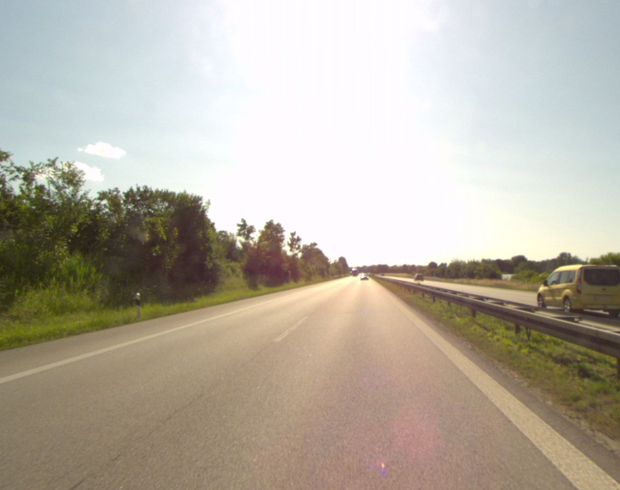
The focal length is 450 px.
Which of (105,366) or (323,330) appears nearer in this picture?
(105,366)

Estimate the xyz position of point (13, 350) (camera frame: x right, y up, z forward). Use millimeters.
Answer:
(-7134, -2642, 11714)

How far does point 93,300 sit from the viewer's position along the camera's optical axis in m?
21.6

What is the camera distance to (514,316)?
361 inches

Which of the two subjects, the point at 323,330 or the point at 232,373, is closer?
the point at 232,373

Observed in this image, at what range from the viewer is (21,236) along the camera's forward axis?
76.2ft

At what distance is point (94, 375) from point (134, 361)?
1153mm

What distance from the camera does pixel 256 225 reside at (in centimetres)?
6132

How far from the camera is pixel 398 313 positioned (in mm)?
16757

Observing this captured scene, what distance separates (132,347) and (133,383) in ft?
13.7

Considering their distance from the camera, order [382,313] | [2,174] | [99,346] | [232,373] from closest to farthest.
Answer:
[232,373] → [99,346] → [382,313] → [2,174]

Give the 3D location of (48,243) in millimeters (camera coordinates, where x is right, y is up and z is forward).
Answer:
(-13211, -44, 24847)

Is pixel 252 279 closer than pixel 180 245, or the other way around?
pixel 180 245

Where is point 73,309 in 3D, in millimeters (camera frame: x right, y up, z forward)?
(-9556, -2730, 19570)

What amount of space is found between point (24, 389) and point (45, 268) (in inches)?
562

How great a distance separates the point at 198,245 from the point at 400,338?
78.7ft

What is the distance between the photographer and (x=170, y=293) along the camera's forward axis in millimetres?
28421

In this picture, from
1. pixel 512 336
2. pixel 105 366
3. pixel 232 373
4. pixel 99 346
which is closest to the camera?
pixel 232 373

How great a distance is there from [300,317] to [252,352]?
733 cm

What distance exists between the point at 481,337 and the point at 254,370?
5.54m

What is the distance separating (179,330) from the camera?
572 inches

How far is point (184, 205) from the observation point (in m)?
33.0

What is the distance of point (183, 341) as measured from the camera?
12043mm
